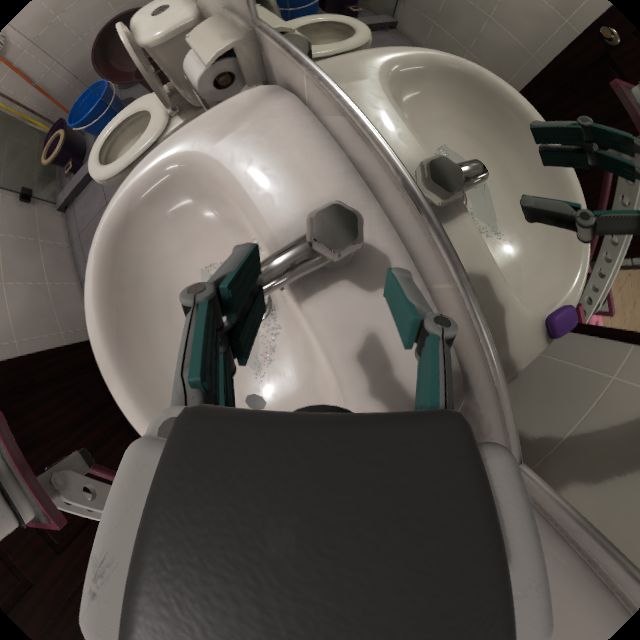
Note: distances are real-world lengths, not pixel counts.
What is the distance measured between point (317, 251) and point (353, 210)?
0.048m

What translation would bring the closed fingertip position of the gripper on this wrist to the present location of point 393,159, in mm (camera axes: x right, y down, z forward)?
(54, -109, 35)

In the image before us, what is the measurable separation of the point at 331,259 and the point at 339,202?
5.2cm

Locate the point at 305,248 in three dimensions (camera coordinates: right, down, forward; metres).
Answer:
(-0.014, -0.069, 0.246)

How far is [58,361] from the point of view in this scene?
2.230 feet

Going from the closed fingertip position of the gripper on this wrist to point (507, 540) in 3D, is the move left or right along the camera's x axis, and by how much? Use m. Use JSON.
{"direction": "right", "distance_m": 0.028}

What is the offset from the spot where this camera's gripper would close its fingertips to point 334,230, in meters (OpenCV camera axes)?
(0.010, -0.061, 0.075)

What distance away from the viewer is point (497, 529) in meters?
0.013

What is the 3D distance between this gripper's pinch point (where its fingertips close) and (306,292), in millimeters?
164

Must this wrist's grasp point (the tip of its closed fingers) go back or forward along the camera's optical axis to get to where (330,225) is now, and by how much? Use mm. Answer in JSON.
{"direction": "forward", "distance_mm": 74}

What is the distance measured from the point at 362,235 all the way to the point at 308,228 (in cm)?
4.7

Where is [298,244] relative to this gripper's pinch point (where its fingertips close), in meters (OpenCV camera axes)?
(-0.023, -0.060, 0.114)

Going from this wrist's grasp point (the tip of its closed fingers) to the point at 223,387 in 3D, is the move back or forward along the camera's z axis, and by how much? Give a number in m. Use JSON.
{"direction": "back", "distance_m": 0.045}

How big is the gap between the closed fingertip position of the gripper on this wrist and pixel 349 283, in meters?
0.166

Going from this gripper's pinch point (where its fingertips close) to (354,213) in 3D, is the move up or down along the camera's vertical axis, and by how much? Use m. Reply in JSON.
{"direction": "up", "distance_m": 0.077}

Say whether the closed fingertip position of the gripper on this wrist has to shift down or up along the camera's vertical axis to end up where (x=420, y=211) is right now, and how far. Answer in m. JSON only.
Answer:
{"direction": "up", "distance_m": 0.069}

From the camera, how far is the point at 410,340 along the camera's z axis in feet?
0.353

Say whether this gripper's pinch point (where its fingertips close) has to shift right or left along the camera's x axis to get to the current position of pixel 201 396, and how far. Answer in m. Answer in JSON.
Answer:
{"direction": "left", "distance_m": 0.031}

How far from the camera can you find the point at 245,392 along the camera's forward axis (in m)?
0.421

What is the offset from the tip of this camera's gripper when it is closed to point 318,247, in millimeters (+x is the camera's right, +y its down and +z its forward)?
(-3, -48, 82)
